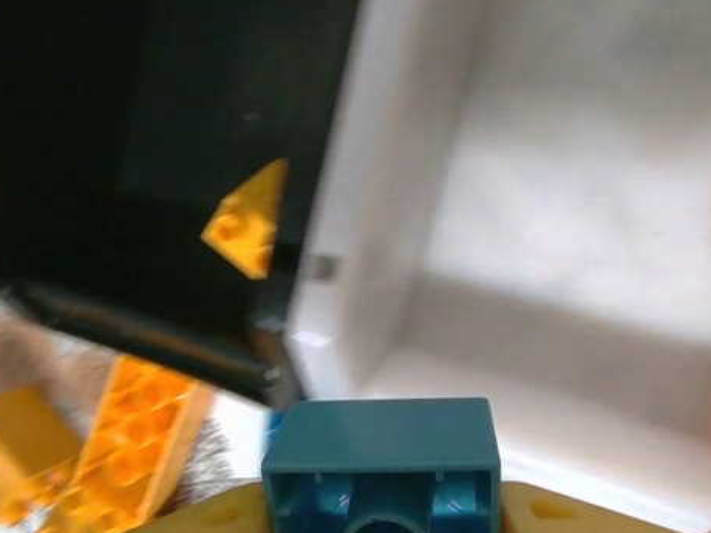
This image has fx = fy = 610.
Question: Depth of the black bin at x=113, y=96 from the viewer?
a: 94.7 cm
b: 11.0 cm
c: 22.5 cm
d: 46.2 cm
Answer: c

Question: Any idea how far the white bin at x=606, y=142 is from the black bin at x=113, y=96?
a: 11.5 cm
b: 17.2 cm
Answer: b

Question: Tell me the distance between the camera and the blue brick at x=382, y=451.
a: 3.6 cm
b: 7.8 cm
c: 1.6 cm
Answer: b

Question: If you measured from the camera, would the surface at x=190, y=252 or the white bin at x=606, y=142 be closer?
a: the surface at x=190, y=252
b: the white bin at x=606, y=142
Answer: b

Question: Compute the depth of the surface at x=521, y=530 in camera coordinates.
a: 40.7 cm
b: 22.8 cm
c: 7.2 cm
d: 12.8 cm
Answer: c

Question: Which one's nearer, the surface at x=569, y=464 or the surface at x=67, y=326?
a: the surface at x=67, y=326
b: the surface at x=569, y=464
Answer: b

